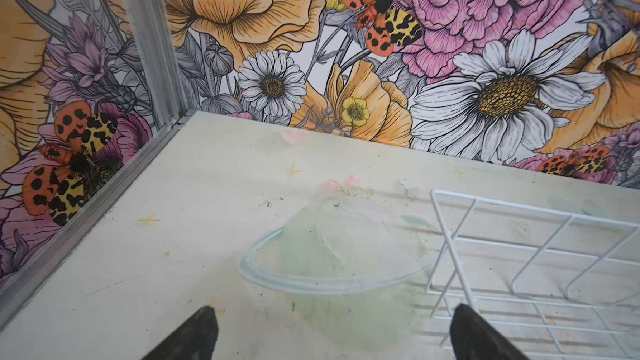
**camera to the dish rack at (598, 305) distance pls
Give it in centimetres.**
Approx. 31.9 centimetres

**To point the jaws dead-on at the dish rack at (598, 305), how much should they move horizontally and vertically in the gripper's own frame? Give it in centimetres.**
35.1 centimetres right; 19.0 centimetres down

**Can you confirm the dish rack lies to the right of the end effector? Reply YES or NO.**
YES

